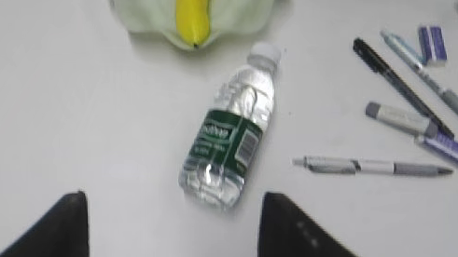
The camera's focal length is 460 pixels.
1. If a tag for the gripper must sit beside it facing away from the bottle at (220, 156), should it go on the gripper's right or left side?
Left
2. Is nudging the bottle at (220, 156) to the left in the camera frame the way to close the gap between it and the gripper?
Yes
